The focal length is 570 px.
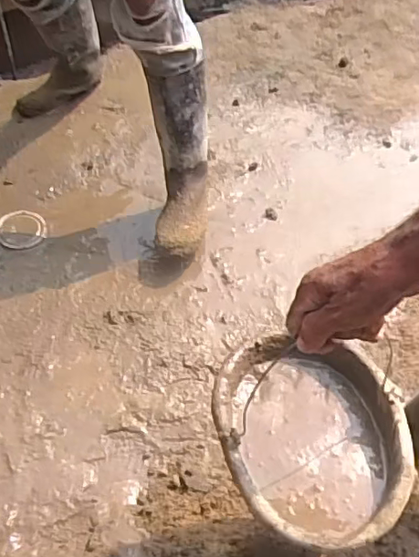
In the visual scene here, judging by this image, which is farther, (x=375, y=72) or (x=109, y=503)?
(x=375, y=72)

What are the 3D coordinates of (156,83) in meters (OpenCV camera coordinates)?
(-0.100, -0.365, 1.078)

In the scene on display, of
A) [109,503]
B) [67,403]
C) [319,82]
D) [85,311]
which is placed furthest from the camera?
[319,82]

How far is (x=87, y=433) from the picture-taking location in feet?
3.246

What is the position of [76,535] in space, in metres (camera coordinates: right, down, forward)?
(-0.210, 0.405, 0.882)

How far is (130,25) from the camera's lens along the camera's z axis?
0.996 meters

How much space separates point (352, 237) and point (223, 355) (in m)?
0.466

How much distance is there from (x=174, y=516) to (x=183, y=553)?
0.386 ft

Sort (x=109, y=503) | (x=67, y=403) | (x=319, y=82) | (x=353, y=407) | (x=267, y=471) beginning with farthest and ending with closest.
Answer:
(x=319, y=82), (x=67, y=403), (x=109, y=503), (x=353, y=407), (x=267, y=471)

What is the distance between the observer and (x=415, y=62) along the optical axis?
180.0cm

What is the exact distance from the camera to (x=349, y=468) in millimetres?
633

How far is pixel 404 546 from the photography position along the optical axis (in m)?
0.749

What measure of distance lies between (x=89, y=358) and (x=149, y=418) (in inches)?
6.59

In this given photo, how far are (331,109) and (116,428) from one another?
3.566 feet

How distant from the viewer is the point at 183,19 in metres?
1.021

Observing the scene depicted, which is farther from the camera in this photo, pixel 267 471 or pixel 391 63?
pixel 391 63

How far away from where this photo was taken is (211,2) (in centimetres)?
198.4

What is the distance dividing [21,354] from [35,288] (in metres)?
0.165

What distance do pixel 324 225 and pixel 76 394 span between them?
0.695 metres

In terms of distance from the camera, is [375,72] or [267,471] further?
[375,72]

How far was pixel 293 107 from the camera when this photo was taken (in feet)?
5.330

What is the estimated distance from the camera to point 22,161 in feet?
4.546

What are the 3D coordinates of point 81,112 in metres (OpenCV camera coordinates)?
(-0.346, -0.447, 1.537)
